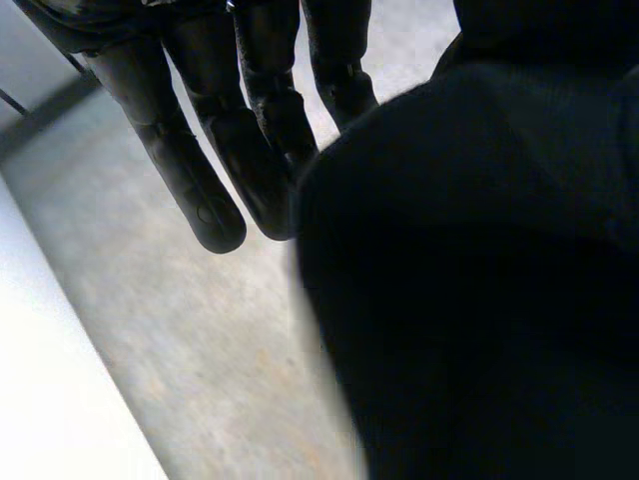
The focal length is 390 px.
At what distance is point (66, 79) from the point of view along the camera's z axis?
1.15 metres

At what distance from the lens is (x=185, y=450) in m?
0.71

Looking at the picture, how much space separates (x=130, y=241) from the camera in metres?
0.94

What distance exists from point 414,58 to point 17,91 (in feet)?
3.58

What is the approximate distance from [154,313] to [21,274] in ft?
0.89

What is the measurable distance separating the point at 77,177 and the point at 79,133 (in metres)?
0.17

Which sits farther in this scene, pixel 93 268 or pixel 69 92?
pixel 69 92

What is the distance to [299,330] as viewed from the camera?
0.76 m

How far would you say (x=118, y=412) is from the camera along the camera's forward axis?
2.371 feet

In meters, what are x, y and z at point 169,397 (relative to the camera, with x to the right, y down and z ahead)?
(-0.294, 0.299, 0.757)

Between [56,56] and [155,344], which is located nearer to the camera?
[155,344]

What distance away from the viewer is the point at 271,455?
0.68 metres

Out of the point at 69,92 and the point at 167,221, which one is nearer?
the point at 167,221

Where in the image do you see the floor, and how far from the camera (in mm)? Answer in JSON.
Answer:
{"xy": [221, 350], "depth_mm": 777}

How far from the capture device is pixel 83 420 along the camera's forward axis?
0.62 meters

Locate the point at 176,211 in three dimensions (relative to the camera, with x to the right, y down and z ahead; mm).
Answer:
(-350, -77, 948)

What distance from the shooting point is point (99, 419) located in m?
0.66

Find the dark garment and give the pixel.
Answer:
(479,281)

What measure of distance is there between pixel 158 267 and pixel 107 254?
0.498ft
